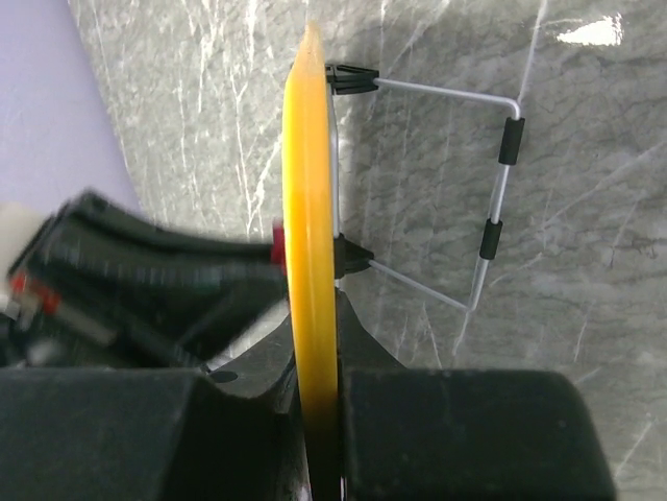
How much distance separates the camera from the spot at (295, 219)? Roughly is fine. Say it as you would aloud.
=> Seven centimetres
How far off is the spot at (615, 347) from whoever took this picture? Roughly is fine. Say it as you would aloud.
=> Twenty-five centimetres
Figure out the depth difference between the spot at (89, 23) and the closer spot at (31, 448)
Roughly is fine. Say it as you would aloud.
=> Sixty centimetres
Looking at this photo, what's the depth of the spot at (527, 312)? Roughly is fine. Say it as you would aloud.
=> Twenty-eight centimetres
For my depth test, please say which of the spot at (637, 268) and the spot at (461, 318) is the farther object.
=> The spot at (461, 318)
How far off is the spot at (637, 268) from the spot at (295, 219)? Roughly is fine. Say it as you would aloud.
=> Twenty-three centimetres
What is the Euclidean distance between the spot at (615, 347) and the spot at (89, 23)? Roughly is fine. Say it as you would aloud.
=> Seventy-nine centimetres
